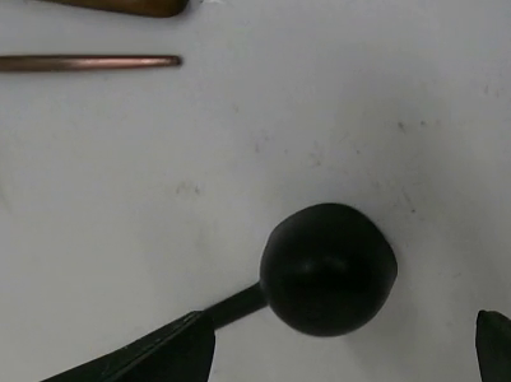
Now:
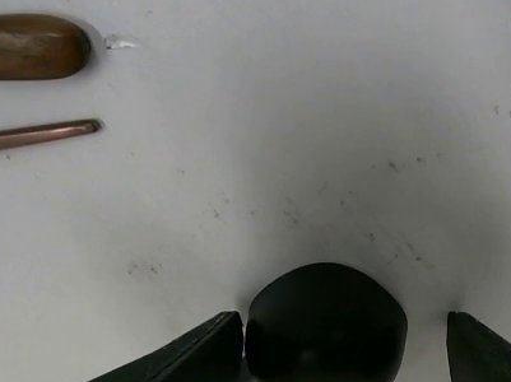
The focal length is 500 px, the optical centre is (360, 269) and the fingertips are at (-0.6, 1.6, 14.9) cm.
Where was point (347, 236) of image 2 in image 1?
[358, 182]
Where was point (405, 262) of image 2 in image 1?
[402, 213]
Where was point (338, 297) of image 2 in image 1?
[342, 229]
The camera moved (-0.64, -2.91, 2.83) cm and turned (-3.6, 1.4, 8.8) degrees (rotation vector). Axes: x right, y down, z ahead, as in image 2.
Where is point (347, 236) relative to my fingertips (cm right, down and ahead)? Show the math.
Same point in image 1: (358, 182)
Lens distortion: small
Corrected for the turn = (358, 182) rotated by (3.6, -1.4, -8.8) degrees = (330, 152)
Parallax in y = 152 - 236 = -84 px
Pixels from centre = 152 - 269 = -117 px
Depth = (focal length · move down - pixels from centre · move ahead) / parallax = (500 · (-2.91) - (-117) · 2.83) / (-84) = (-1455 - (-331.11)) / (-84) = -1123.89 / (-84) = 13.4 cm
Right of the camera = (x - centre x) · depth / focal length = (347 - 360) · 13.4 / 500 = -0.3 cm
Down from the camera = (y - centre y) · depth / focal length = (236 - 269) · 13.4 / 500 = -0.9 cm
Offset = (right, down, depth) - fingertips = (-0.3, -0.9, 13.4) - (-0.6, 1.6, 14.9) = (0.3, -2.5, -1.5) cm
Between the fingers? no
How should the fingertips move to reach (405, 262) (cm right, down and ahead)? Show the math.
Same point in image 1: (402, 213)
Lens distortion: small
Corrected for the turn = (402, 213) rotated by (3.6, -1.4, -8.8) degrees = (379, 176)
Parallax in y = 176 - 262 = -86 px
Pixels from centre = 176 - 269 = -93 px
Depth = (focal length · move down - pixels from centre · move ahead) / parallax = (500 · (-2.91) - (-93) · 2.83) / (-86) = (-1455 - (-263.19)) / (-86) = -1191.81 / (-86) = 13.9 cm
Right of the camera = (x - centre x) · depth / focal length = (405 - 360) · 13.9 / 500 = 1.3 cm
Down from the camera = (y - centre y) · depth / focal length = (262 - 269) · 13.9 / 500 = -0.2 cm
Offset = (right, down, depth) - fingertips = (1.3, -0.2, 13.9) - (-0.6, 1.6, 14.9) = (1.9, -1.8, -1.0) cm
Between the fingers? no
